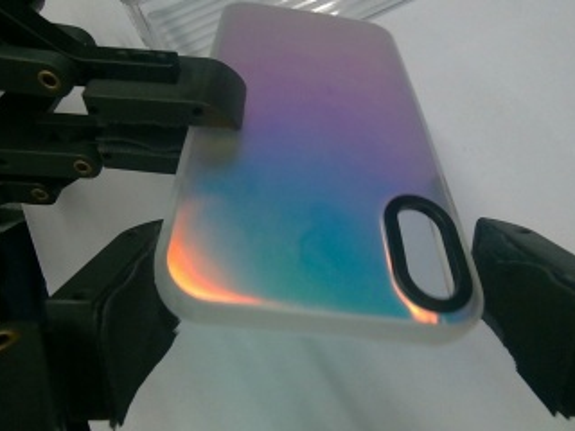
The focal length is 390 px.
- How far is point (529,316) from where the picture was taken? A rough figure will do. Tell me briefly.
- The depth is 7 cm.
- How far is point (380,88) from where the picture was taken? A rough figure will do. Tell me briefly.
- The depth is 12 cm.
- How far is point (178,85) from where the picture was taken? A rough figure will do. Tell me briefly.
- The depth is 10 cm.
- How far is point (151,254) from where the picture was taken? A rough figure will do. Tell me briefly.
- The depth is 7 cm.
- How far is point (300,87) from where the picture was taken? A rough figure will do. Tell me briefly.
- The depth is 11 cm.
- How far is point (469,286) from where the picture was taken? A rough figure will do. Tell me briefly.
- The depth is 8 cm.
